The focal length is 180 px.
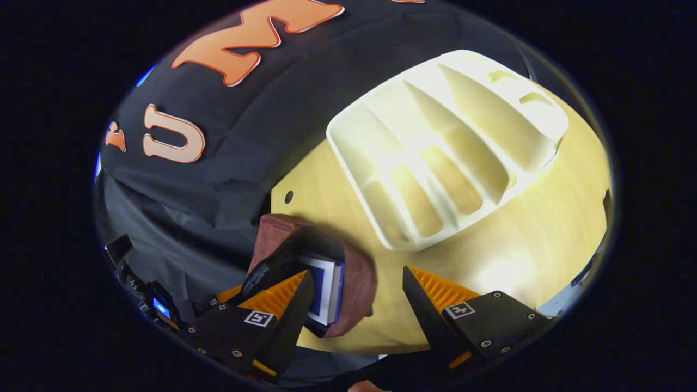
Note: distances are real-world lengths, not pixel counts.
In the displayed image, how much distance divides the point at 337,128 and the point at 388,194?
16.4 cm

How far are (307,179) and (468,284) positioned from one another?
56.3 centimetres

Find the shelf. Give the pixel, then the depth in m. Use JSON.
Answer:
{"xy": [446, 147], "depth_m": 0.289}

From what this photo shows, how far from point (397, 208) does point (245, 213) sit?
0.623 m

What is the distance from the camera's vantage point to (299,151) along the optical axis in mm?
591

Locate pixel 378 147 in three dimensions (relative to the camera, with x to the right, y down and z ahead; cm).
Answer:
(5.3, -11.3, 31.1)

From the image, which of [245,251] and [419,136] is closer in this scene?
[419,136]

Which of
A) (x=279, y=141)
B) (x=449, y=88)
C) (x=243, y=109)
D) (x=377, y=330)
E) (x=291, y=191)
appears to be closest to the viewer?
(x=449, y=88)

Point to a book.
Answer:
(326, 291)

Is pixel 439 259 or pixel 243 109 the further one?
pixel 243 109

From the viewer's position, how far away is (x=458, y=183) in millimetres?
261

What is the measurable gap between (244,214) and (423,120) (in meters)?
0.724

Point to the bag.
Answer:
(354, 272)

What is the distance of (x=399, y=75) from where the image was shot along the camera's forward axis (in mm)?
184

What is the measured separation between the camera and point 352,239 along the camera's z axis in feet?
1.305

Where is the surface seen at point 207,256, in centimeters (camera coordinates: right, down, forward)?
(-60.5, 26.8, 51.9)

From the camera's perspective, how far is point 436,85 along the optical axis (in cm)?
20.2

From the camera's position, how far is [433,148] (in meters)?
0.307

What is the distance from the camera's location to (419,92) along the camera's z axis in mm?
209

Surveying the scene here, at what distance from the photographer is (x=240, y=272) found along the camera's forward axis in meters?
0.580
